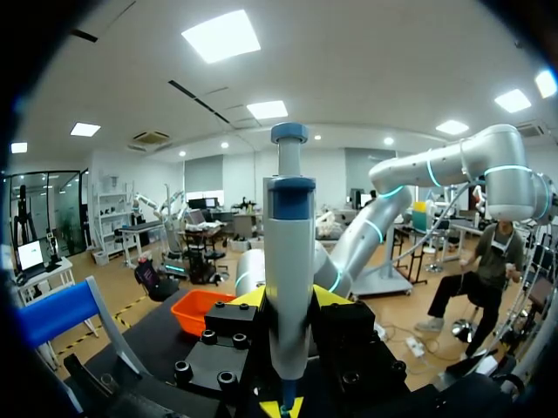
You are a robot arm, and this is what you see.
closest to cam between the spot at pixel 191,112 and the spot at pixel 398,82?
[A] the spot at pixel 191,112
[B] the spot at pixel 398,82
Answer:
[B]
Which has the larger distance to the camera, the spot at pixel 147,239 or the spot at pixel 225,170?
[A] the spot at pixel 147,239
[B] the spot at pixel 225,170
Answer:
[B]
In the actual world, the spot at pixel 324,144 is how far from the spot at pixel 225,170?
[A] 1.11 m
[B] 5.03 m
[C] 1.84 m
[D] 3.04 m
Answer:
[D]
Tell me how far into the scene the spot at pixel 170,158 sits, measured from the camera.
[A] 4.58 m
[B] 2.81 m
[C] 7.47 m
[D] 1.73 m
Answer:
[A]
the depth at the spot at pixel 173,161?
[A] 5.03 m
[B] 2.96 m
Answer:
[A]
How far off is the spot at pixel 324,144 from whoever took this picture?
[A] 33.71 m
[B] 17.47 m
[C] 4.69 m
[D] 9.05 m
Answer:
[C]
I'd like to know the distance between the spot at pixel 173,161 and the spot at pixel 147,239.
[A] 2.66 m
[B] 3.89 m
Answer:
[A]
